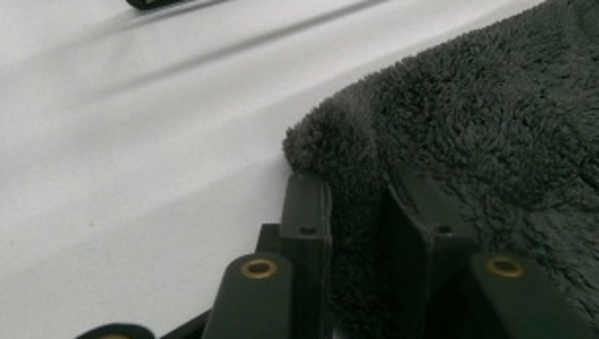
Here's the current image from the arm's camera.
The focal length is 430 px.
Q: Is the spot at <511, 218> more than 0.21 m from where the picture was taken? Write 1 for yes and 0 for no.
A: 0
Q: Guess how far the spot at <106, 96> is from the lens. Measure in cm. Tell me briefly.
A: Seen from the camera, the spot at <106, 96> lies at a depth of 12.3 cm.
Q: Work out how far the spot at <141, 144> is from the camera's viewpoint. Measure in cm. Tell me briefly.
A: In camera coordinates, the spot at <141, 144> has a depth of 11.8 cm.
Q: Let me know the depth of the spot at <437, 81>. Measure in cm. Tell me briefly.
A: The estimated depth of the spot at <437, 81> from the camera is 10.3 cm.
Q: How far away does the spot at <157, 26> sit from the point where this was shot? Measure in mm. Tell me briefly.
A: Seen from the camera, the spot at <157, 26> lies at a depth of 136 mm.
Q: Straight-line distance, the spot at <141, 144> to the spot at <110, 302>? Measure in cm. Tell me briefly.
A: The straight-line distance between the spot at <141, 144> and the spot at <110, 302> is 4.2 cm.
